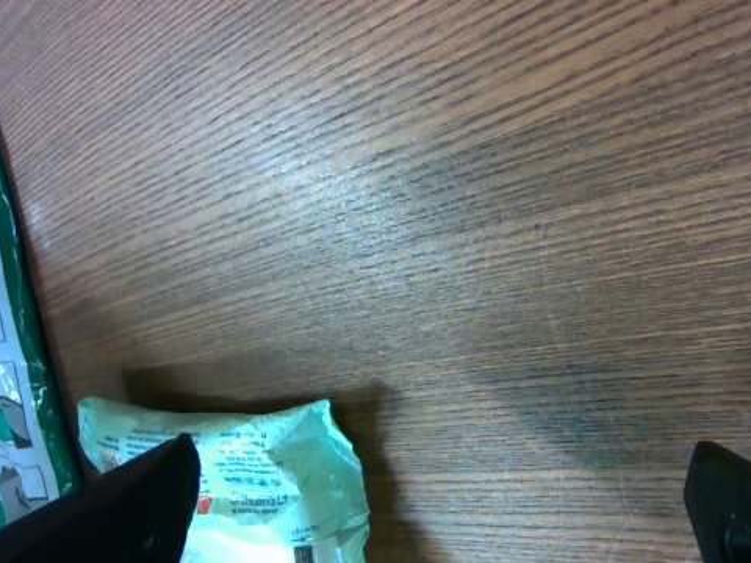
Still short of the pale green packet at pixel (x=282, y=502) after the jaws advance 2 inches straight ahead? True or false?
False.
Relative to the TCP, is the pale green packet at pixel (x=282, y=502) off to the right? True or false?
False.
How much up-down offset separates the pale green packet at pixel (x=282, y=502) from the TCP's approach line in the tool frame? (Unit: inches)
Down: 1.7 inches.
